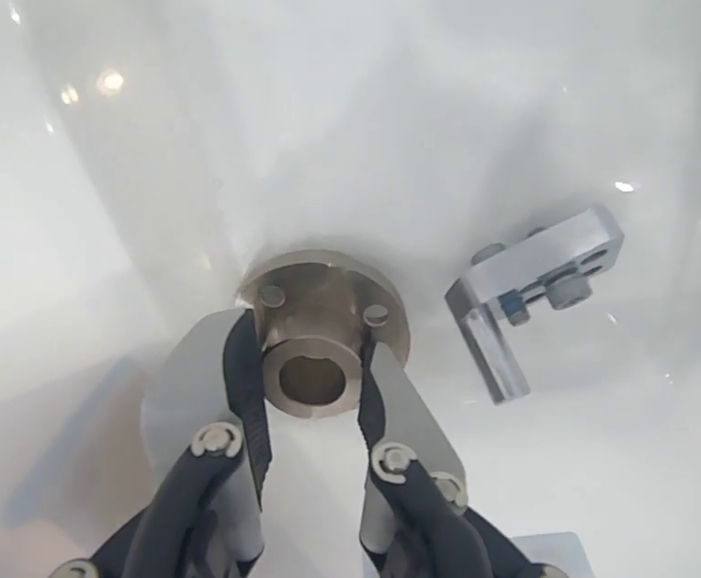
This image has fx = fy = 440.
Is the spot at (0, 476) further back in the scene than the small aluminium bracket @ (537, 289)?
Yes.
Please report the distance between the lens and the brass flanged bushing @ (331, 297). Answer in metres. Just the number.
0.130
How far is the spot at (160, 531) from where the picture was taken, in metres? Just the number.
0.067
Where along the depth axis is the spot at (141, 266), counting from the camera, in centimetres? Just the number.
12.8
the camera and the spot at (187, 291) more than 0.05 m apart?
Yes.
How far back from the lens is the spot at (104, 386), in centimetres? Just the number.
14.8
